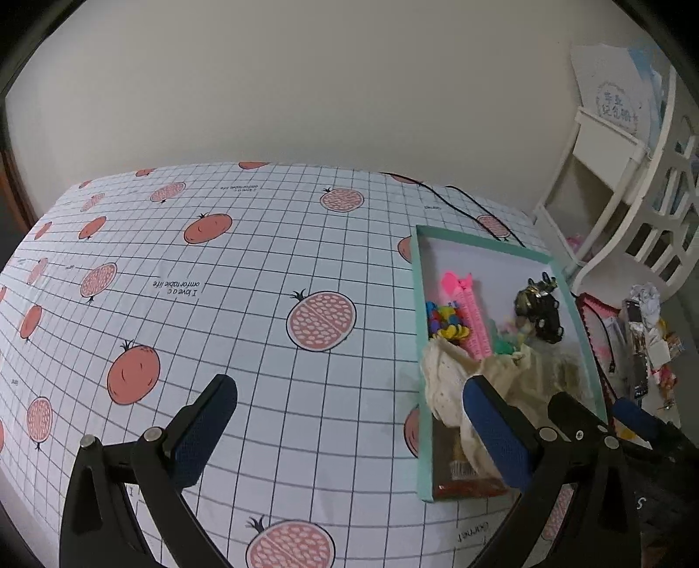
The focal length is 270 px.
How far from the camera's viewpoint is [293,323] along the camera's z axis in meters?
0.253

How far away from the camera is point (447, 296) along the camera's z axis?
288mm

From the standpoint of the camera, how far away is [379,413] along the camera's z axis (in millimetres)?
208

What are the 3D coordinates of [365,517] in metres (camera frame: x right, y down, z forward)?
(0.011, 0.163, 0.153)

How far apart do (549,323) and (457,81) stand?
450mm

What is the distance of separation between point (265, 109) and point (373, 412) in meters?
0.552

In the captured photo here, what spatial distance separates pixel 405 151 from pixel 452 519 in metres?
0.587

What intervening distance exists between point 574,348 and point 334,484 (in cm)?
32.3

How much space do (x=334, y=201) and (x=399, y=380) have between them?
0.918ft

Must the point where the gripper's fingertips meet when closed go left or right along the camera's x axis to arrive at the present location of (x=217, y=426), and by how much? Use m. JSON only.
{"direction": "left", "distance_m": 0.050}

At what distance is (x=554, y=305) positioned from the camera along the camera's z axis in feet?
0.883

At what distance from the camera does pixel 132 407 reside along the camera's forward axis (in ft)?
0.568

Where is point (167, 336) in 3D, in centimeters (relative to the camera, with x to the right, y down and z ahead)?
(-18.3, 3.6, 22.4)

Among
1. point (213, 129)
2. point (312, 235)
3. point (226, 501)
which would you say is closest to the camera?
point (226, 501)

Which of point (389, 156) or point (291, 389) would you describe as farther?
point (389, 156)

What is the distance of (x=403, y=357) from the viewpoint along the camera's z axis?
0.243 meters

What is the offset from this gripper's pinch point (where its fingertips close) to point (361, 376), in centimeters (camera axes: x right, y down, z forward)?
(1.0, 3.1, 9.7)

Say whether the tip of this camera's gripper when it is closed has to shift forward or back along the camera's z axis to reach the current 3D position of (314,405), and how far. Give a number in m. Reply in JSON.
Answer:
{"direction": "forward", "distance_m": 0.077}

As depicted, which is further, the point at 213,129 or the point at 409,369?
the point at 213,129

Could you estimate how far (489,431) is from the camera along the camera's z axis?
0.082 metres

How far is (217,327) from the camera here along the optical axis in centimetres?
23.9

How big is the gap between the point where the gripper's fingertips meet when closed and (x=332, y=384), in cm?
9.8

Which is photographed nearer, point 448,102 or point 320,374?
point 320,374

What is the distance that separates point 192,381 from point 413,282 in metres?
0.247

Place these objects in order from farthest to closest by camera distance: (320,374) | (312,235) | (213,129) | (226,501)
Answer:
(213,129) → (312,235) → (320,374) → (226,501)

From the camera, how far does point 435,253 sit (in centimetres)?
33.0

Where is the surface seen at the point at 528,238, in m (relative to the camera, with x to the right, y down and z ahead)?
(0.329, -0.115, 0.406)
